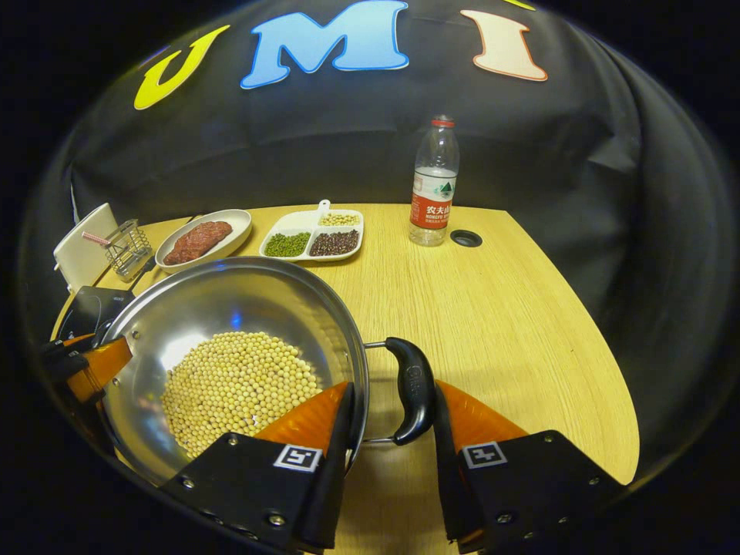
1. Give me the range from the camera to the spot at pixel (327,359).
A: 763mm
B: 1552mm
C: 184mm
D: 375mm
C: 184mm
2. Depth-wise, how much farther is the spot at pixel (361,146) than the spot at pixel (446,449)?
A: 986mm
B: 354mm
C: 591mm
B: 354mm
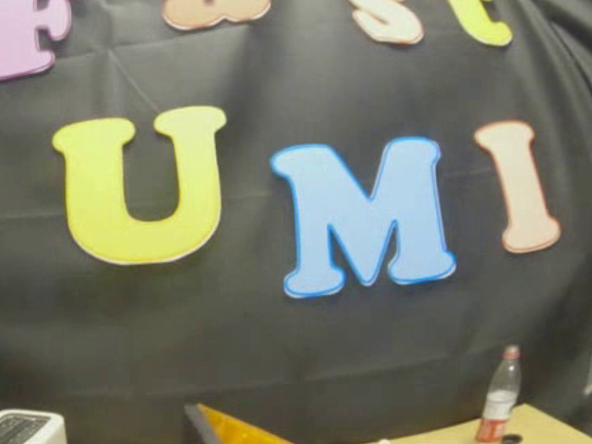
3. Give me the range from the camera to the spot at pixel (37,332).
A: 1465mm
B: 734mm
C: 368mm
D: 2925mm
B: 734mm
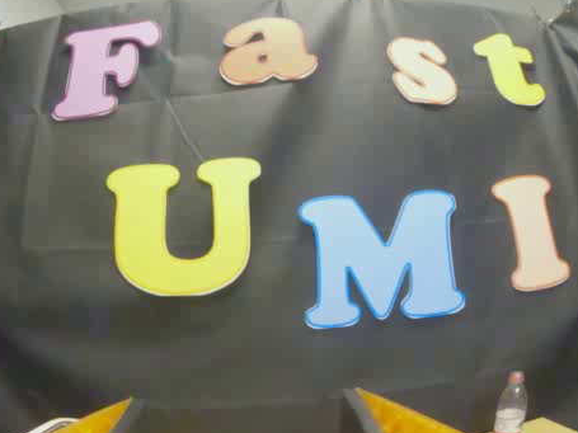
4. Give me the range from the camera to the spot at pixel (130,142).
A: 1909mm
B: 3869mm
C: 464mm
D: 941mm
D: 941mm
